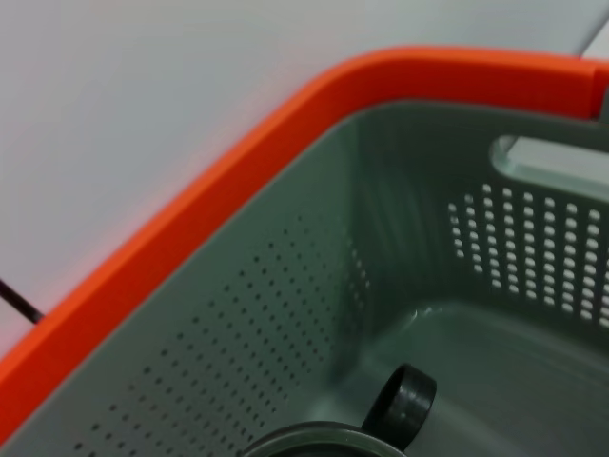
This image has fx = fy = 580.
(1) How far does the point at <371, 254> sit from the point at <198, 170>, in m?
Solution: 0.128 metres
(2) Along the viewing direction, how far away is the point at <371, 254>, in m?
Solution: 0.335 metres
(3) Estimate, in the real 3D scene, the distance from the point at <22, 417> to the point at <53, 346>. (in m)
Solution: 0.029 metres
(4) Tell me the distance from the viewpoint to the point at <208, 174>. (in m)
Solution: 0.247 metres
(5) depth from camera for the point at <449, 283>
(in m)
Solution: 0.364 metres
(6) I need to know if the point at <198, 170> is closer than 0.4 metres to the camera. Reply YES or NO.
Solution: YES
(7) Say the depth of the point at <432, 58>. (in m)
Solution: 0.246 metres
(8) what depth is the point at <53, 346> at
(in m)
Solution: 0.219 metres
